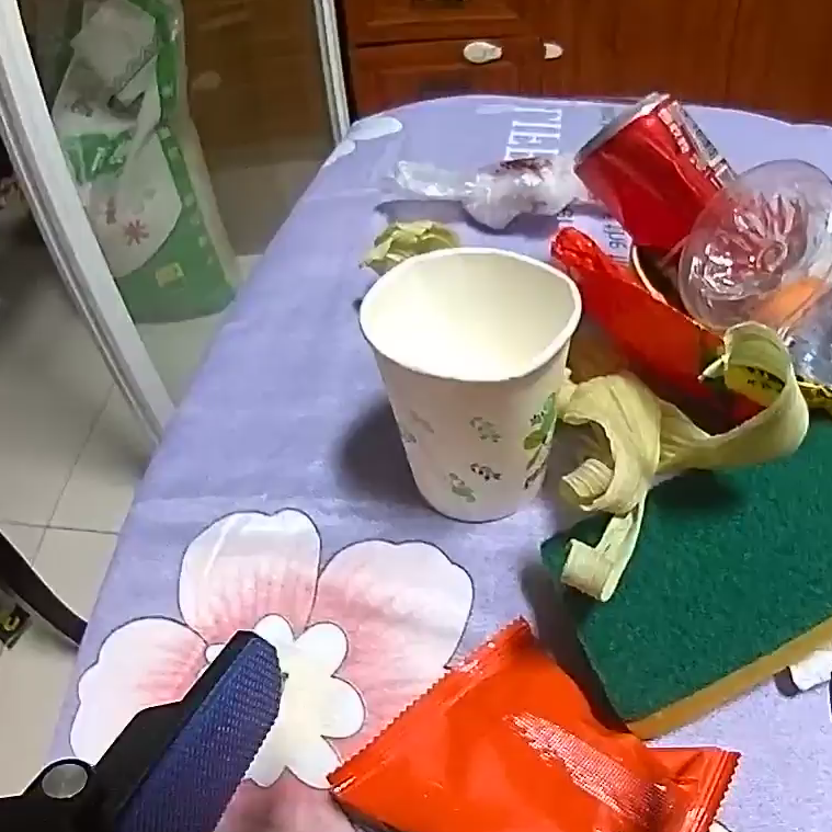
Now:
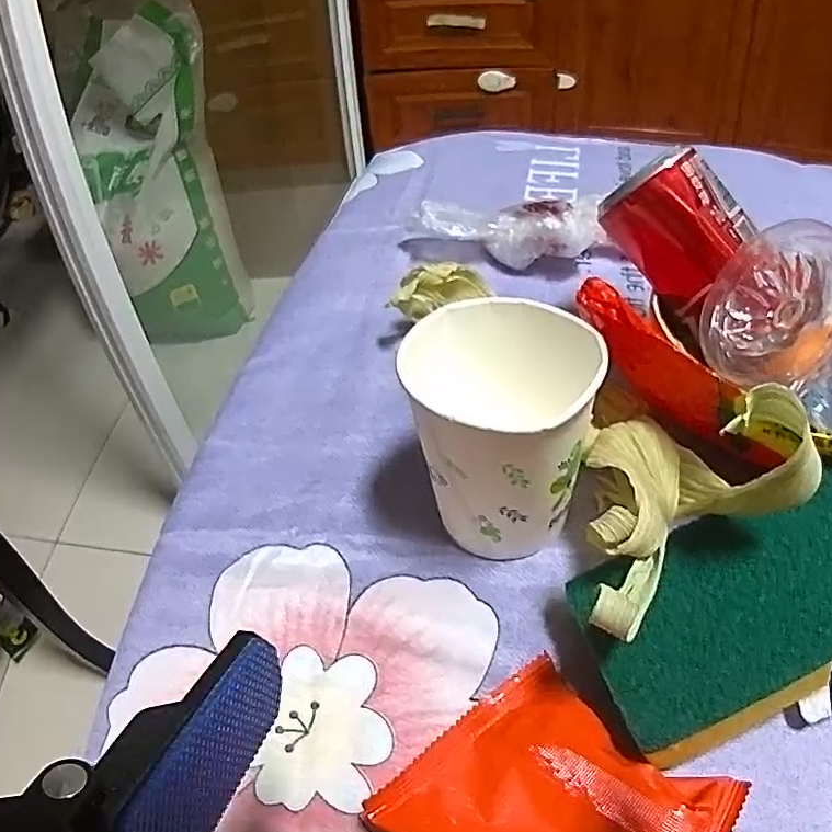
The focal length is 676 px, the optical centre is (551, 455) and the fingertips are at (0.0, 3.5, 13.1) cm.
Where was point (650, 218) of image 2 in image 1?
[628, 168]
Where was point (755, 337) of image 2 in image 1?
[737, 282]
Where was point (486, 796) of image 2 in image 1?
[457, 768]
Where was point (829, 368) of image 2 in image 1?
[814, 312]
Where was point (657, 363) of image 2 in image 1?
[635, 313]
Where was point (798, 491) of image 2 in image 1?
[783, 440]
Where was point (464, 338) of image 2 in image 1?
[431, 288]
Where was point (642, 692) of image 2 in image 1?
[622, 656]
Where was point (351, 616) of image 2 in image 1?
[321, 582]
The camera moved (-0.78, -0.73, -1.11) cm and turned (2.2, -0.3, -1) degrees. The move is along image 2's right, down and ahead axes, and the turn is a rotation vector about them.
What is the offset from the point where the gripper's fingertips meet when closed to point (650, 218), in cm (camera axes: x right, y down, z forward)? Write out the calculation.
Same point in image 1: (628, 168)
Lens distortion: too large to triangulate
Depth ≈ 27.9 cm
Right of the camera ≈ 4.3 cm
Down from the camera ≈ -10.3 cm
Offset = (right, down, depth) - fingertips = (4.3, -10.3, 27.9) - (0.0, 3.5, 13.1) = (4.3, -13.8, 14.8) cm
Between the fingers? no
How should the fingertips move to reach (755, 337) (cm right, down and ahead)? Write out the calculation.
Same point in image 1: (737, 282)
Lens distortion: too large to triangulate
Depth ≈ 21.9 cm
Right of the camera ≈ 6.9 cm
Down from the camera ≈ -4.0 cm
Offset = (right, down, depth) - fingertips = (6.9, -4.0, 21.9) - (0.0, 3.5, 13.1) = (6.9, -7.5, 8.8) cm
Between the fingers? no
